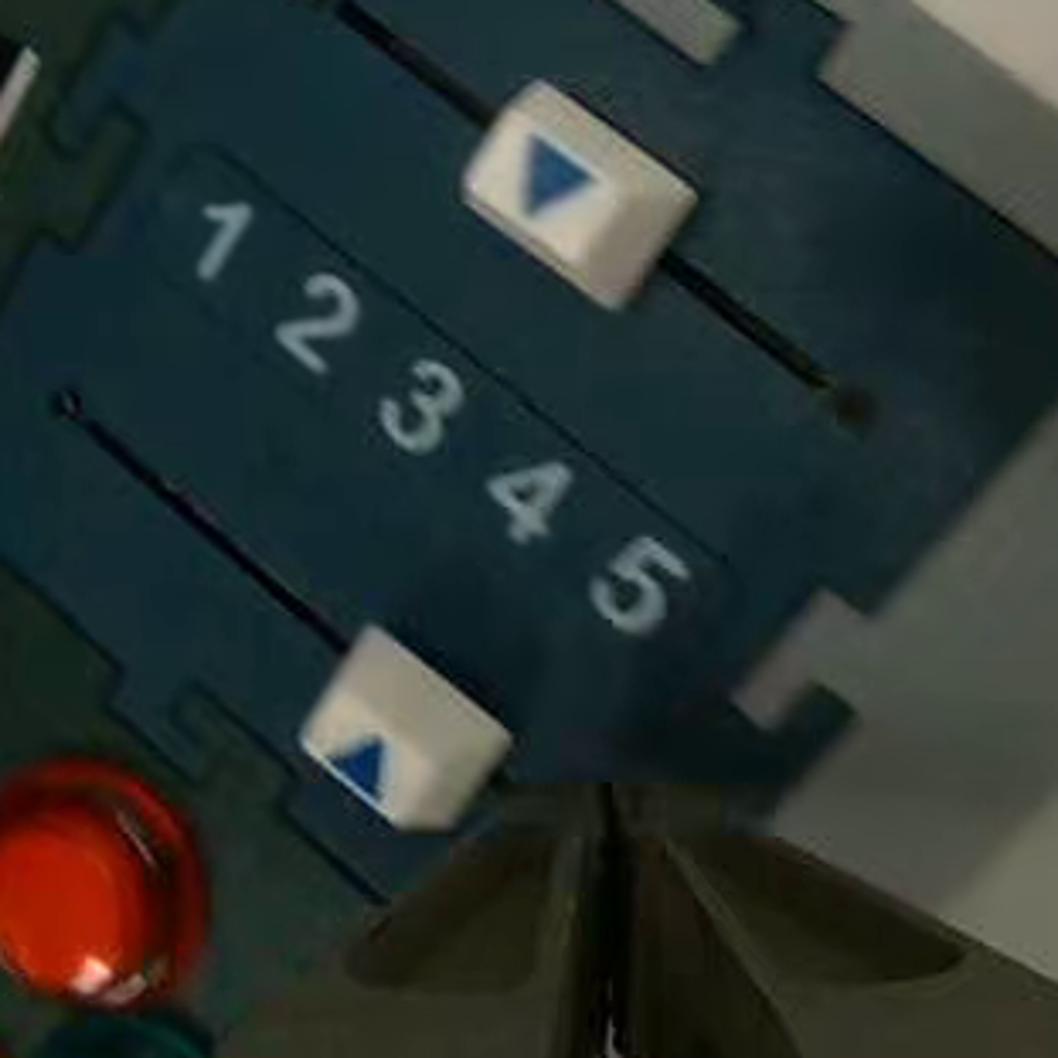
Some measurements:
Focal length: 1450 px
Tell me the width of the bottom slider in the real world. Report lengths in cm. -> 2.0
Where along the depth axis is the bottom slider, counting from the camera? Report lengths in cm. -> 14.8
